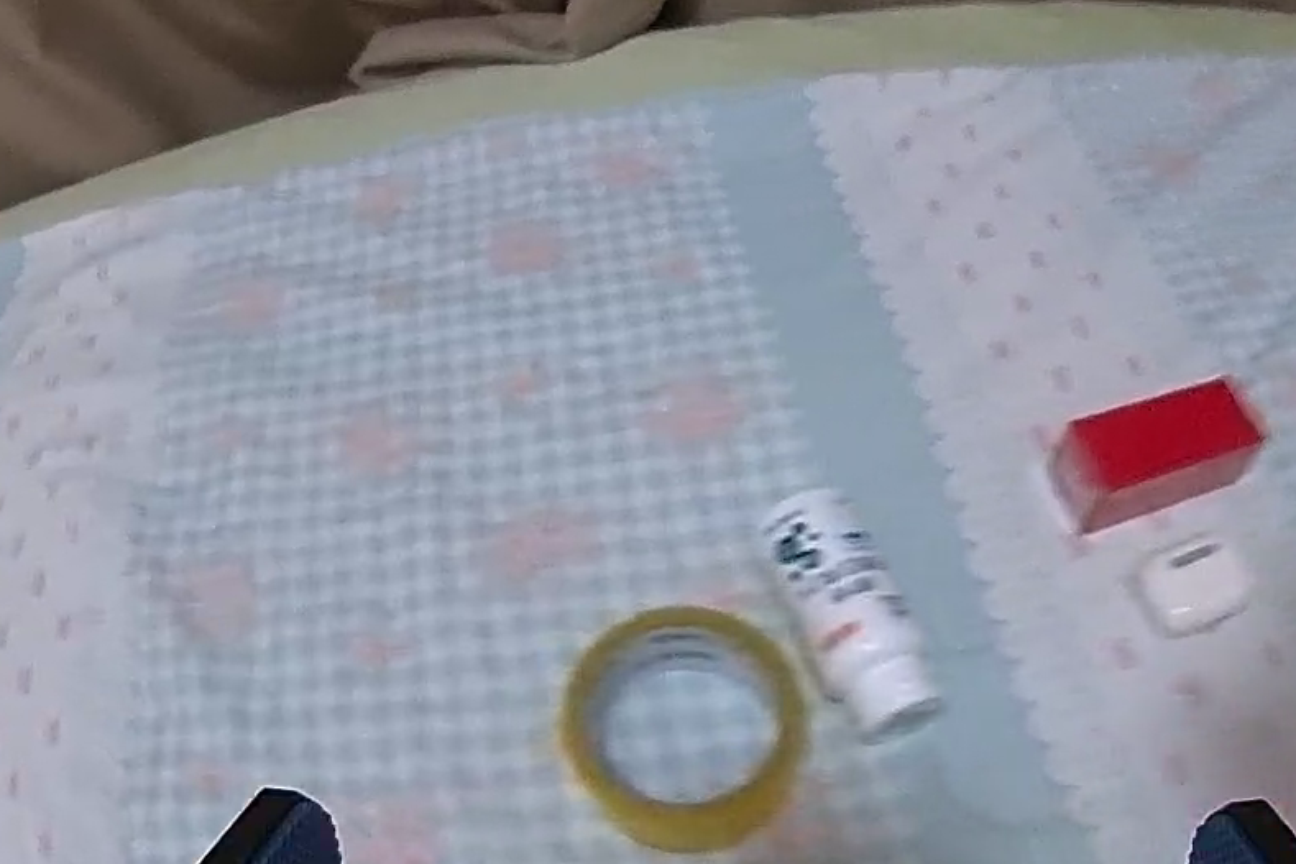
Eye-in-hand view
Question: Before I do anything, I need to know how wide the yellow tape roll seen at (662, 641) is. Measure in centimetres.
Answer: 11 cm

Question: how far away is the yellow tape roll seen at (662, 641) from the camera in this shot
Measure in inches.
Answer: 18 in

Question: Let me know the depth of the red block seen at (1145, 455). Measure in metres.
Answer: 0.48 m

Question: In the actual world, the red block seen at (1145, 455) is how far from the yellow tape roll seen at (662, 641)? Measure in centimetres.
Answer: 25 cm

